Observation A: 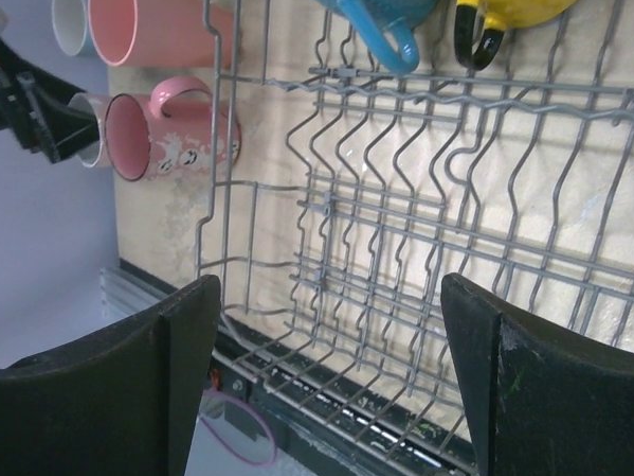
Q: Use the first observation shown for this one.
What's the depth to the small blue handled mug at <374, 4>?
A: 27.9cm.
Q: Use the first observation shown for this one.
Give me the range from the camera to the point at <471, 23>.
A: 24.3cm.
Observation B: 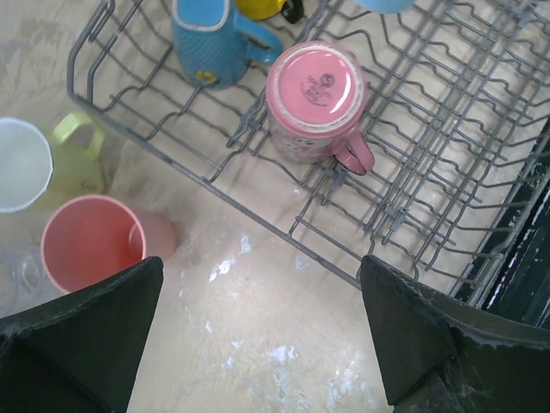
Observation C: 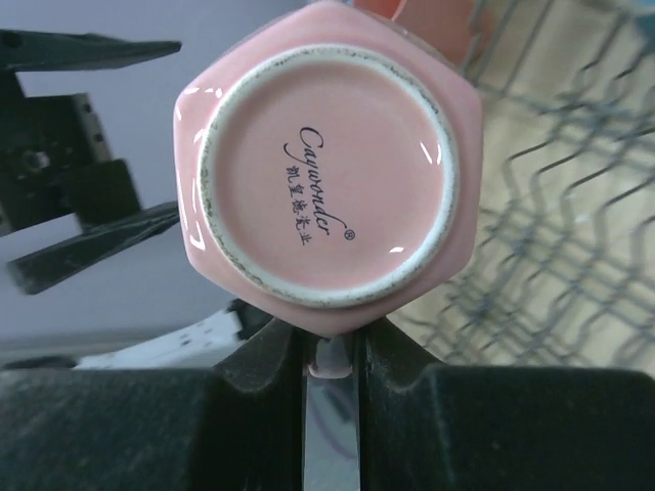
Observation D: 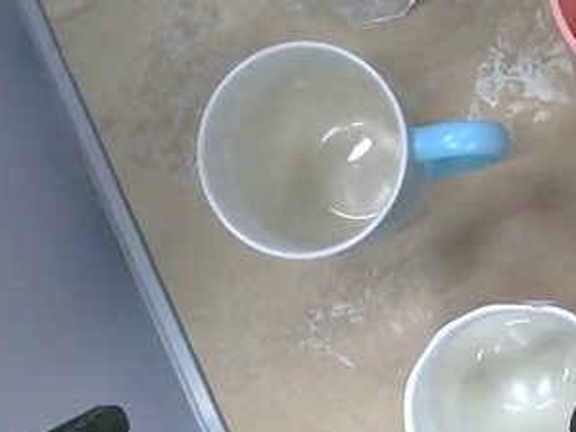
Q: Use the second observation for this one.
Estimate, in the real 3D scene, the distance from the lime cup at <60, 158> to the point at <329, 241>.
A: 28.0cm.
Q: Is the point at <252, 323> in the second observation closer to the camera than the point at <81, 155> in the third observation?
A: Nope.
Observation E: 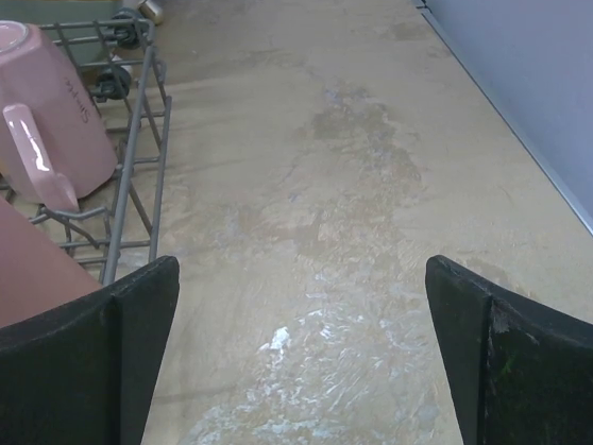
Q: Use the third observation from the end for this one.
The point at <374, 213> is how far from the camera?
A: 7.6cm.
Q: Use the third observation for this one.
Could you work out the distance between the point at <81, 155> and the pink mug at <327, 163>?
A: 26.0cm.
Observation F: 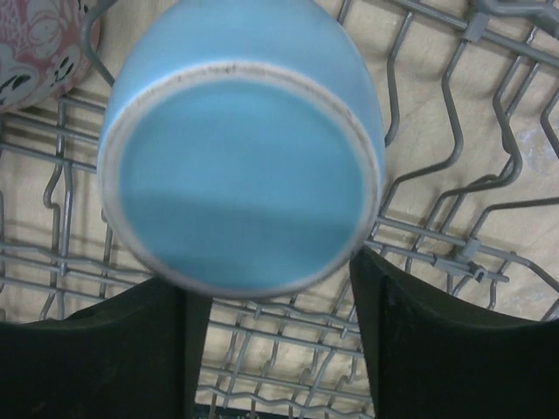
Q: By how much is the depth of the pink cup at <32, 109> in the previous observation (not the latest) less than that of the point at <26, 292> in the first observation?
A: 40.8cm.
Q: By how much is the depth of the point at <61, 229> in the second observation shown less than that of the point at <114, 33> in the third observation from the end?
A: 14.8cm.
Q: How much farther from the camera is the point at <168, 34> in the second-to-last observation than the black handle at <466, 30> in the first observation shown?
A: 25.1cm.
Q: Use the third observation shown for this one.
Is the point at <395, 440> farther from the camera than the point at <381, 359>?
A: Nope.
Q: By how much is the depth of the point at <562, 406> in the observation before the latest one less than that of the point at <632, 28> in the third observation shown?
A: 23.9cm.
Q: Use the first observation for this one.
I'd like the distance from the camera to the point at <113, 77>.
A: 64.2cm.
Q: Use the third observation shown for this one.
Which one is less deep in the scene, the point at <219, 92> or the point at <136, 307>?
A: The point at <219, 92>.
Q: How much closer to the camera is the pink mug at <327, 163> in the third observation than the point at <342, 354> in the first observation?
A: 37.8cm.
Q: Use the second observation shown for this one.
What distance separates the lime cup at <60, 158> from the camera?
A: 30.0cm.
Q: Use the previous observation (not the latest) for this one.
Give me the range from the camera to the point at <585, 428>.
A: 6.5cm.
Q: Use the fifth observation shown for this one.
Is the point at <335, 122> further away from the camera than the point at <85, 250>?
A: Yep.
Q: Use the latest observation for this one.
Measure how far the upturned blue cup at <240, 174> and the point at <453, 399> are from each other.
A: 5.9cm.
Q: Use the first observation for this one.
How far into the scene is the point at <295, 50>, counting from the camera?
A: 41.7cm.
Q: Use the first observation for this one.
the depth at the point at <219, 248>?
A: 55.4cm.
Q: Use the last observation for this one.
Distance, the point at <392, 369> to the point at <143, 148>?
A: 8.3cm.
